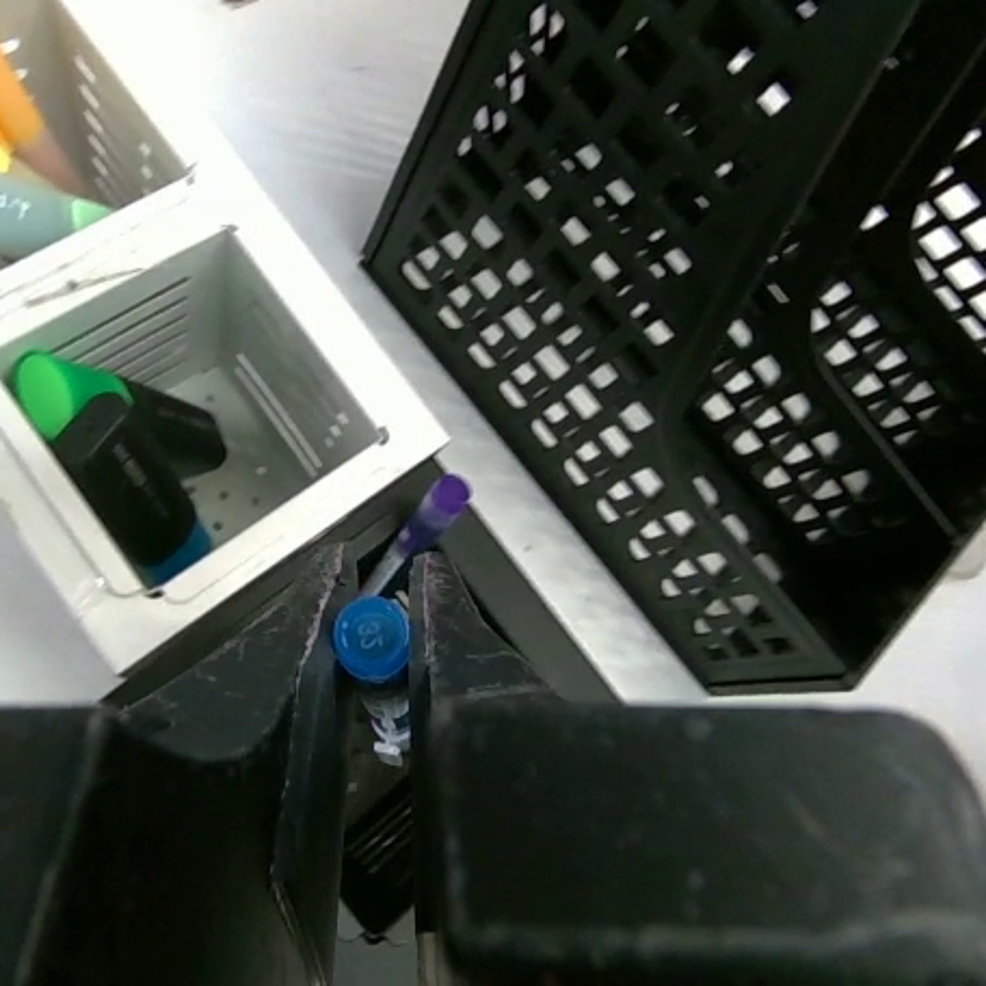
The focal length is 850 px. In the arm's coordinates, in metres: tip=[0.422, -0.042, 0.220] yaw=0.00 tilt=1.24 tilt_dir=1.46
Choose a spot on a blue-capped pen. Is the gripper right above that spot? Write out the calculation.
Blue-capped pen: at (372, 632)
Where the gripper would land: (256, 681)
Error right in the picture: about -0.011 m, ignoring height (the point only appears right of the landing spot because of the viewpoint)
Error up in the picture: about -0.016 m, ignoring height (the point only appears above the landing spot because of the viewpoint)
Picture right, in the arm's axes = (cos(yaw), sin(yaw)) = (cos(0.00), sin(0.00)) = (1.000, 0.000)
Picture up, in the arm's axes = (-sin(yaw), cos(yaw)) = (0.000, 1.000)
Move = error right * picture right + error up * picture up = -0.011 * (1.000, 0.000) + (-0.016) * (0.000, 1.000) = (-0.011, -0.016) m
Target = tip + move = (0.422, -0.042) + (-0.011, -0.016) = (0.411, -0.058) m
Distance to move = sqrt((-0.011)^2 + (-0.016)^2) = 0.019 m
Lined up (within 0.02 m)? 0.019 < 0.02, so yes
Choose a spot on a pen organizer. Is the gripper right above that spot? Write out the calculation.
Pen organizer: at (264, 362)
Where the gripper would land: (256, 681)
Error right in the picture: about -0.014 m
Error up in the picture: about 0.096 m
Picture right, in the arm's axes = (cos(yaw), sin(yaw)) = (cos(0.00), sin(0.00)) = (1.000, 0.000)
Picture up, in the arm's axes = (-sin(yaw), cos(yaw)) = (0.000, 1.000)
Move = error right * picture right + error up * picture up = -0.014 * (1.000, 0.000) + 0.096 * (0.000, 1.000) = (-0.014, 0.096) m
Target = tip + move = (0.422, -0.042) + (-0.014, 0.096) = (0.408, 0.054) m
Distance to move = sqrt((-0.014)^2 + 0.096^2) = 0.097 m
Lined up (within 0.02 m)? 0.097 >= 0.02, so no
